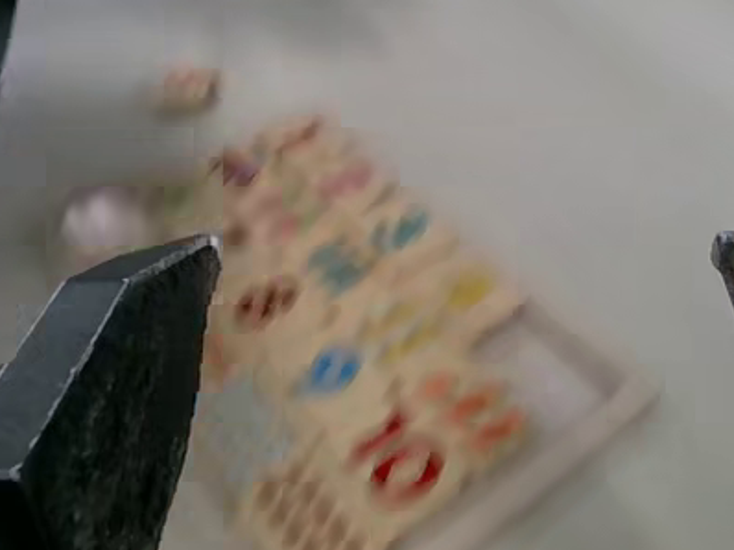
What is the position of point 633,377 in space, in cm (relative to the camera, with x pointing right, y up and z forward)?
(8.3, -3.2, 22.2)

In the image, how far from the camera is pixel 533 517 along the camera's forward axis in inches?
7.62

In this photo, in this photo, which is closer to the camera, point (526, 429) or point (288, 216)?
point (526, 429)

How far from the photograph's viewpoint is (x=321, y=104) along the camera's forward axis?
0.34 meters

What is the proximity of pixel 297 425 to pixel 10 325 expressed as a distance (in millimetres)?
112

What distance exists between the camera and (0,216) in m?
0.29

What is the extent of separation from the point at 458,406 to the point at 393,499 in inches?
1.33

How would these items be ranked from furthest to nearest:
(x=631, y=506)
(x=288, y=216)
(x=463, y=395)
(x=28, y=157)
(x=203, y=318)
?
(x=28, y=157) > (x=288, y=216) > (x=463, y=395) > (x=631, y=506) > (x=203, y=318)

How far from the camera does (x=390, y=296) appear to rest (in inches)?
9.67

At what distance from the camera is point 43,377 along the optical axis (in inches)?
2.52

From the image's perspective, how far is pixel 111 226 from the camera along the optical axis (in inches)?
11.00

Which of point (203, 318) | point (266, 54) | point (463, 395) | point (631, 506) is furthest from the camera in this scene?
point (266, 54)

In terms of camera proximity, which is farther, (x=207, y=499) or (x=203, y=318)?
(x=207, y=499)

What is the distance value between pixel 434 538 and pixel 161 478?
0.12 meters

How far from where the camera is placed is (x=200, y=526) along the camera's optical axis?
19.6 cm

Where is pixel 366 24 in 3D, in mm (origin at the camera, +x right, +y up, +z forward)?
(-1, 141, 396)

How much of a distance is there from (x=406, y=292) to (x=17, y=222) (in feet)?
0.53

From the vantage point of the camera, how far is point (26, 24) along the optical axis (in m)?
0.42

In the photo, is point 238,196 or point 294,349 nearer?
point 294,349

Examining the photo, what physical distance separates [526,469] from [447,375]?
0.119 feet

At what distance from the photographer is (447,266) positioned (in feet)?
0.83

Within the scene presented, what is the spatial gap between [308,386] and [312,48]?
0.22m

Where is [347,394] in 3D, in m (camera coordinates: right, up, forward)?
(-0.006, -0.035, 0.219)
